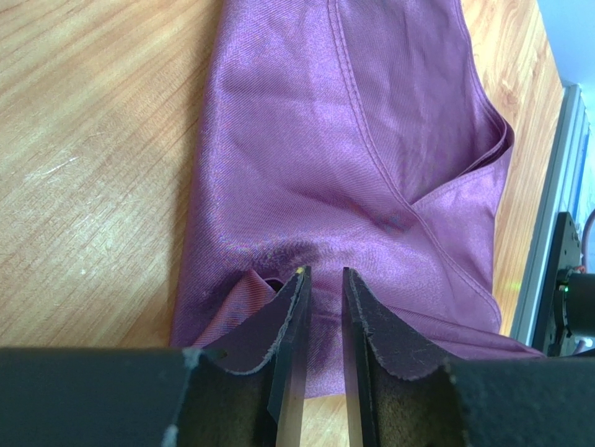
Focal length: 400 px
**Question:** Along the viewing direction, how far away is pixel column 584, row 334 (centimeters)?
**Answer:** Approx. 36.7cm.

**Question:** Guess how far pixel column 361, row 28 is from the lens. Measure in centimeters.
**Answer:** Approx. 20.4cm.

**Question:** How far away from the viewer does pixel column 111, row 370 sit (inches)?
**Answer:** Approx. 1.3in.

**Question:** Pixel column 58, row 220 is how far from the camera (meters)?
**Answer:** Approx. 0.112m.

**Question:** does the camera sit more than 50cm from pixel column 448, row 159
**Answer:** No.

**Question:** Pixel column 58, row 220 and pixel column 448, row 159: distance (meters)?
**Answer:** Approx. 0.224m.

